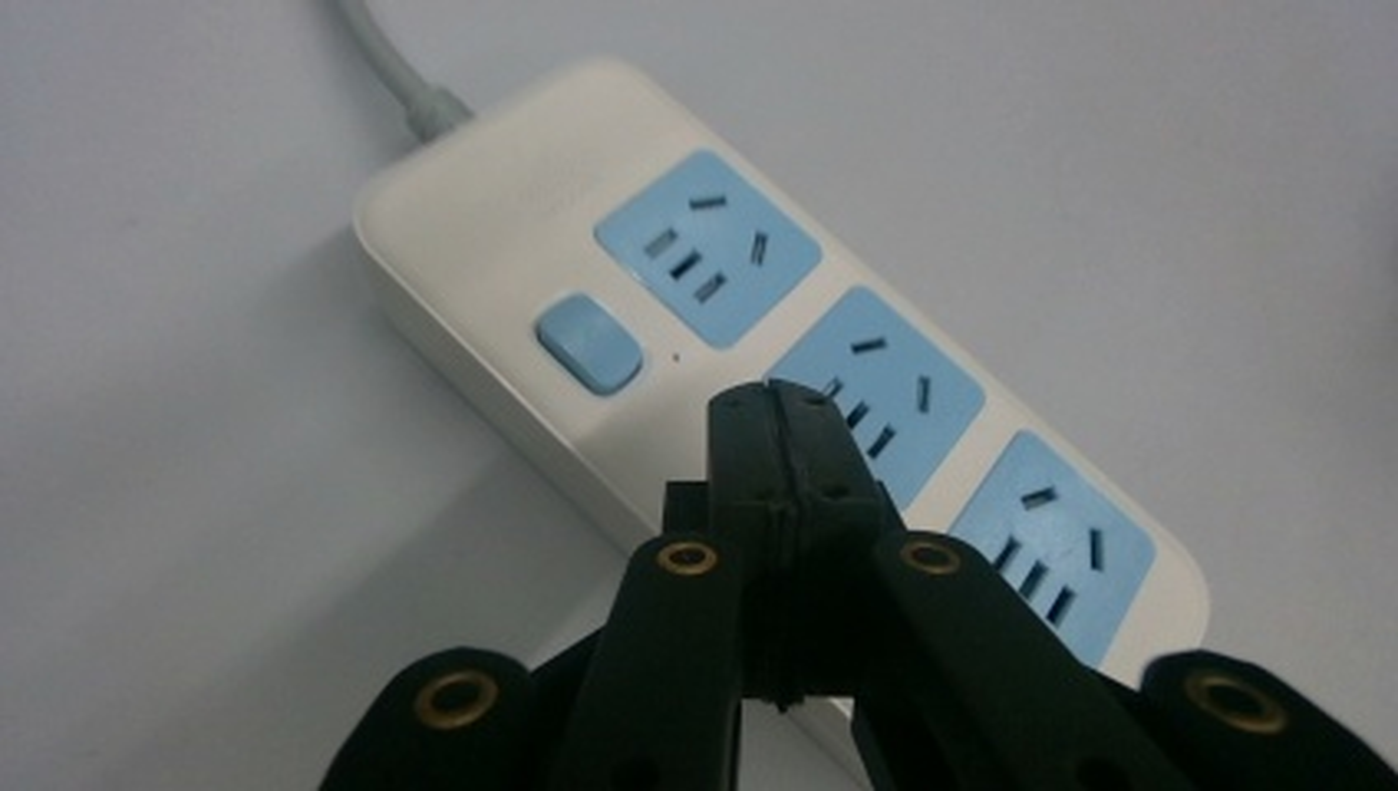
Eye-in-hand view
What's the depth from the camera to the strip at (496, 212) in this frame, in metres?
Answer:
The range from the camera to the strip at (496, 212) is 0.130 m.
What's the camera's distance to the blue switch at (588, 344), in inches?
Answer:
From where the picture was taken, the blue switch at (588, 344) is about 4.8 in away.
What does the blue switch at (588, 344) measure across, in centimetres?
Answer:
A gripper closing on the blue switch at (588, 344) needs an opening of about 1.2 cm.
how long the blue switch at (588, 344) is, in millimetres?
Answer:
The true length of the blue switch at (588, 344), not its pixel size, is 18 mm.
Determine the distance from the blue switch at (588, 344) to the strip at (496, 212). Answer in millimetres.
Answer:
Between the blue switch at (588, 344) and the strip at (496, 212), the distance is 31 mm.
